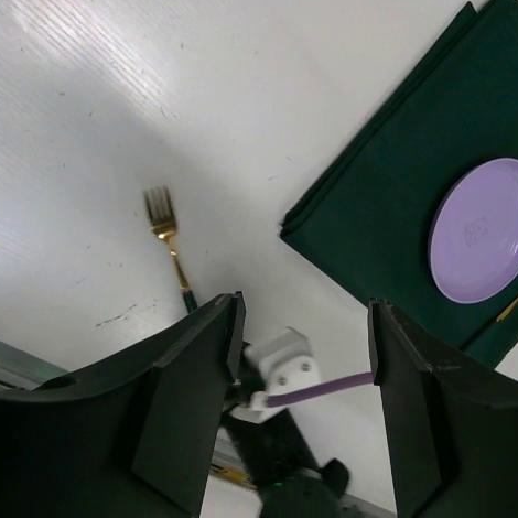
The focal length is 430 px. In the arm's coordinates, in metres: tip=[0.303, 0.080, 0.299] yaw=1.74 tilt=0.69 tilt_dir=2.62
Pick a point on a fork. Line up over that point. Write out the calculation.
Fork: at (158, 201)
Where the gripper would land: (165, 173)
Offset right in the image: about -0.009 m
Offset up in the image: about -0.024 m
Image right, in the arm's axes = (cos(yaw), sin(yaw)) = (cos(1.74), sin(1.74)) = (-0.168, 0.986)
Image up, in the arm's axes = (-sin(yaw), cos(yaw)) = (-0.986, -0.168)
Move = offset right * image right + offset up * image up = -0.009 * (-0.168, 0.986) + (-0.024) * (-0.986, -0.168) = (0.025, -0.005) m
Goal = tip + move = (0.303, 0.080) + (0.025, -0.005) = (0.328, 0.075) m
Length of the move = sqrt(0.025^2 + (-0.005)^2) = 0.025 m
Lined up before moving (within 0.02 m)? 0.025 >= 0.02, so no
